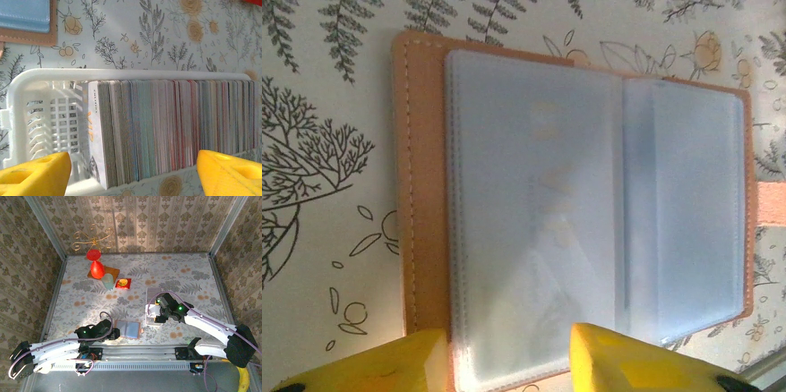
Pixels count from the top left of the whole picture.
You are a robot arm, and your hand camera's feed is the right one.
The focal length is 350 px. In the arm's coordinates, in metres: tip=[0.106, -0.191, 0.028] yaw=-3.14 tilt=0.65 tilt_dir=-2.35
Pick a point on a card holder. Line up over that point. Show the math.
Card holder: at (571, 216)
Where the gripper would land: (495, 333)
Error right in the picture ≈ 0.026 m
Error up in the picture ≈ 0.034 m
Picture right, in the arm's axes = (cos(yaw), sin(yaw)) = (cos(-3.14), sin(-3.14)) = (-1.000, -0.002)
Picture up, in the arm's axes = (-sin(yaw), cos(yaw)) = (0.002, -1.000)
Move = error right · picture right + error up · picture up = 0.026 · (-1.000, -0.002) + 0.034 · (0.002, -1.000) = (-0.026, -0.034) m
New position = tip + move = (0.106, -0.191) + (-0.026, -0.034) = (0.080, -0.225) m
Length of the move = √((-0.026)² + (-0.034)²) = 0.043 m
Lined up before the move (within 0.02 m)? 0.043 ≥ 0.02, so no
